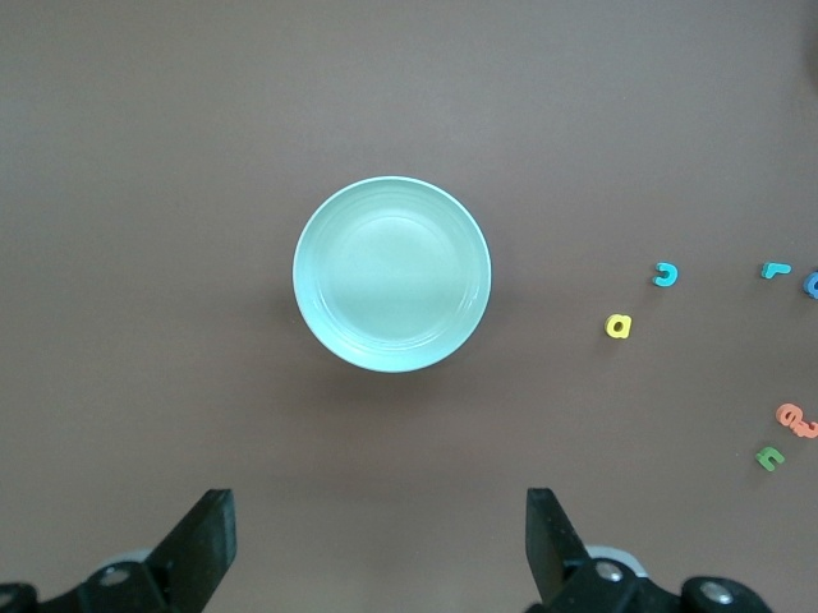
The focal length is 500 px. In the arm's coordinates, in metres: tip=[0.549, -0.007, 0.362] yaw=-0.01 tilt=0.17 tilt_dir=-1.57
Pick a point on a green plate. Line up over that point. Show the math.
Green plate: pixel (393, 264)
Going straight down, the gripper lands at: (401, 283)
Error right in the picture ~ -0.008 m
Error up in the picture ~ 0.020 m
Picture right, in the arm's axes = (cos(yaw), sin(yaw)) = (cos(-0.01), sin(-0.01)) = (1.000, -0.010)
Picture up, in the arm's axes = (-sin(yaw), cos(yaw)) = (0.010, 1.000)
Move = error right * picture right + error up * picture up = -0.008 * (1.000, -0.010) + 0.020 * (0.010, 1.000) = (-0.008, 0.020) m
New position = tip + move = (0.549, -0.007) + (-0.008, 0.020) = (0.541, 0.013) m
Distance to move = sqrt((-0.008)**2 + 0.020**2) = 0.022 m
Lined up before the move (within 0.02 m)? 0.022 >= 0.02, so no
